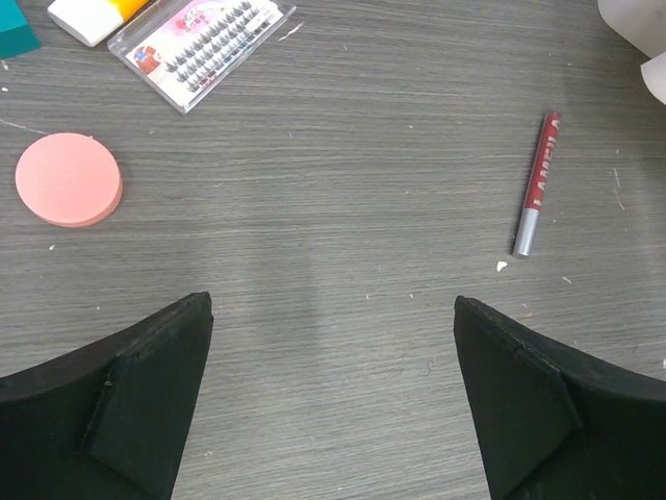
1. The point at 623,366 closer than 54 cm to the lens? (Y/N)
Y
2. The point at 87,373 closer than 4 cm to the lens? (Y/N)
N
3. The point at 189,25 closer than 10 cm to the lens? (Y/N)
N
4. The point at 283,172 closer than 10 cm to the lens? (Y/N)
N
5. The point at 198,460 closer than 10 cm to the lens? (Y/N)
N
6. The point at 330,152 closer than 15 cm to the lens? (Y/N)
N
